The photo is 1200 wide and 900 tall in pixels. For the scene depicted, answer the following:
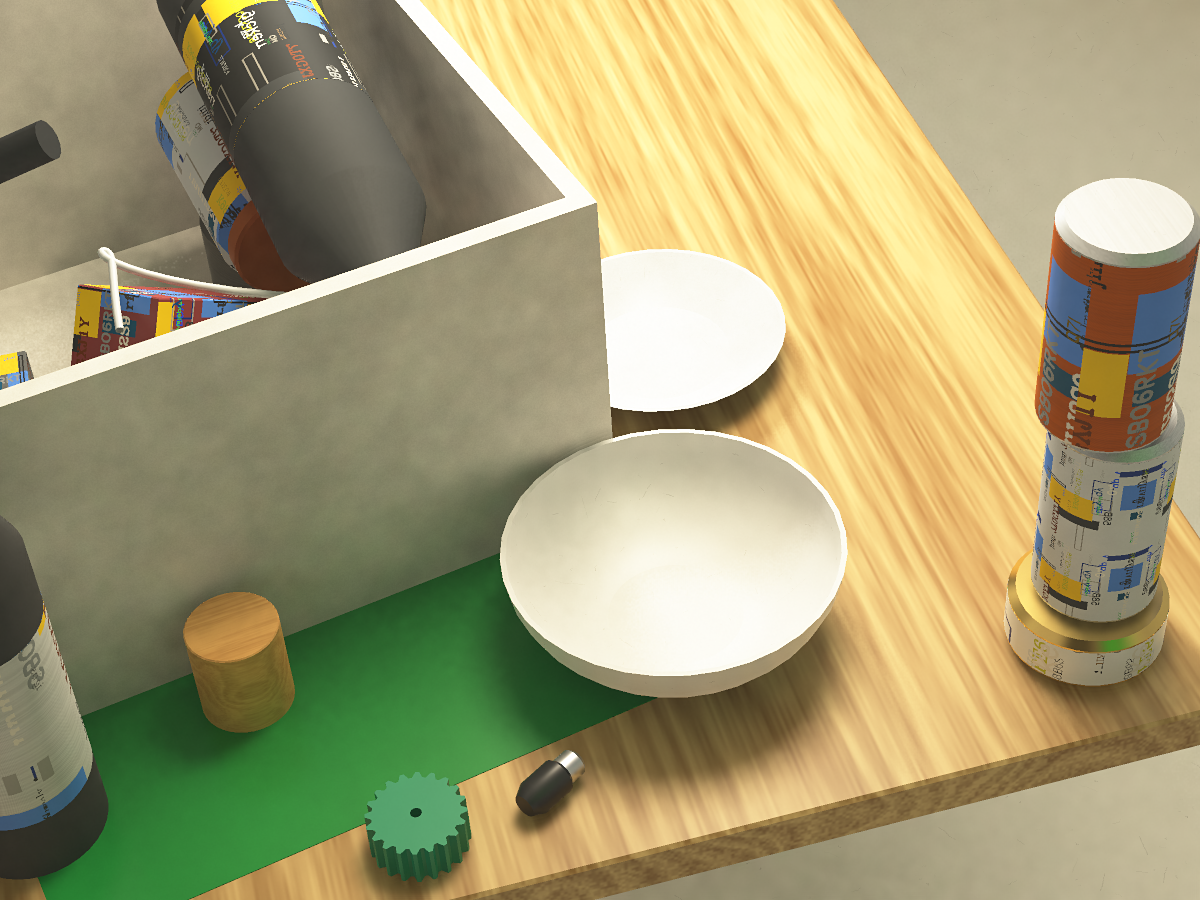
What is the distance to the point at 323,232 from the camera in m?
1.181

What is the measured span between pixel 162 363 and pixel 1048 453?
1.448 feet

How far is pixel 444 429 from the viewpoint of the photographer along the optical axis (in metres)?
1.173

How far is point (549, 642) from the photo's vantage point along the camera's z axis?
1.123 meters

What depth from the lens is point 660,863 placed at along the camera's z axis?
109.9 centimetres

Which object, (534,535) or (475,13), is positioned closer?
(534,535)

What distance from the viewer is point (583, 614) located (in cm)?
120.4

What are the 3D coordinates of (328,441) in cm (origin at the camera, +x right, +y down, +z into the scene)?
(-14.2, -0.4, 113.9)

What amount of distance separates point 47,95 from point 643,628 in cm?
52.9

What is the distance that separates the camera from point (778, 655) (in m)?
1.114

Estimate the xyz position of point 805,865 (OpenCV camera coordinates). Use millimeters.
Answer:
(206, 416, 2182)

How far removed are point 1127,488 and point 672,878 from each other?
301 mm

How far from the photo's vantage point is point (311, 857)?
3.608 ft

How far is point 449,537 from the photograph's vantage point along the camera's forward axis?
1.225m

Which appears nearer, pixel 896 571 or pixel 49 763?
pixel 49 763

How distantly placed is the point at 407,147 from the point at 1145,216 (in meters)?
0.533

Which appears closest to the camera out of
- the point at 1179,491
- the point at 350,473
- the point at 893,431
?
the point at 350,473
